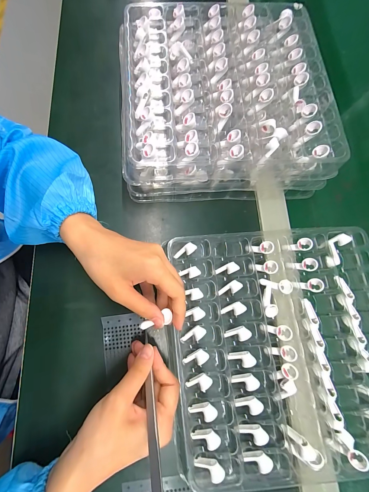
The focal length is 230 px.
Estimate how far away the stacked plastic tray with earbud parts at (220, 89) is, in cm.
32.1
